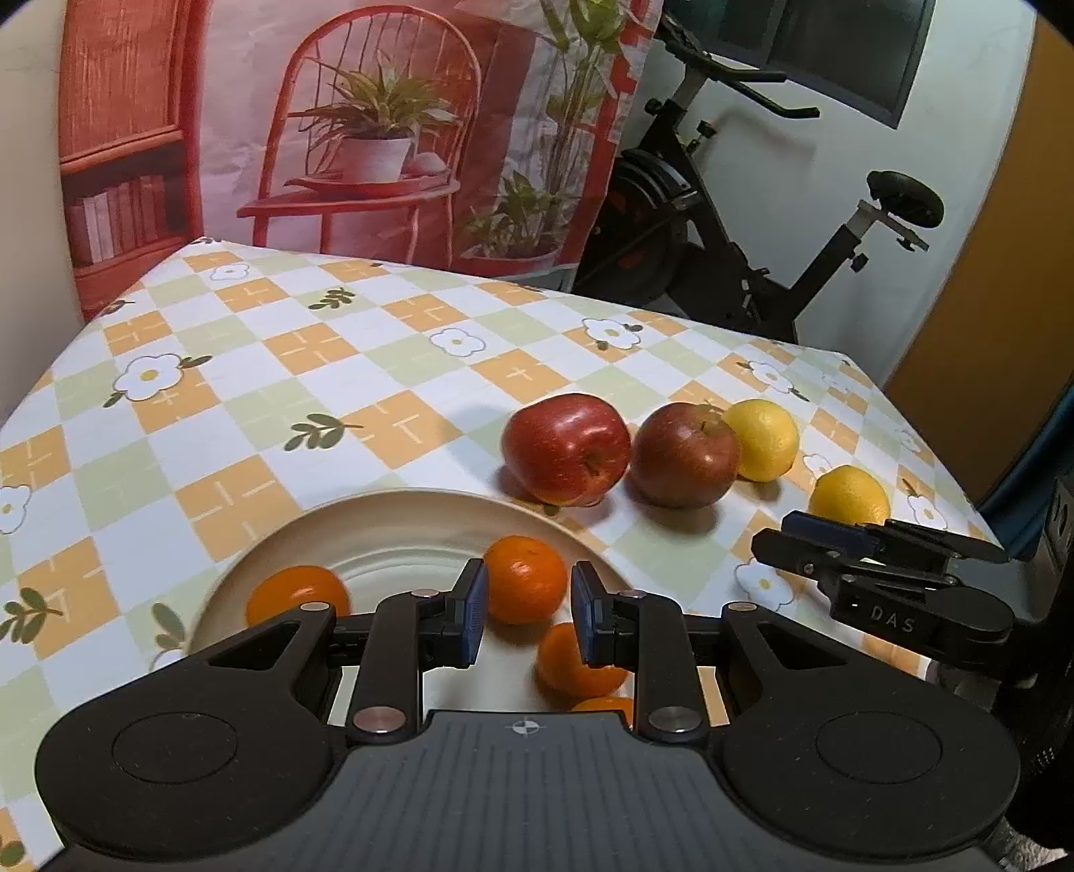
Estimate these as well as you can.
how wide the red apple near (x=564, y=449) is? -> About 67 millimetres
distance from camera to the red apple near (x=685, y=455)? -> About 264 millimetres
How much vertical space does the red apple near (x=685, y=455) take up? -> About 55 millimetres
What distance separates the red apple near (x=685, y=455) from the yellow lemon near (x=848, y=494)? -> About 126 millimetres
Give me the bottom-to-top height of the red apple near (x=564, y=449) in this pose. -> About 57 millimetres
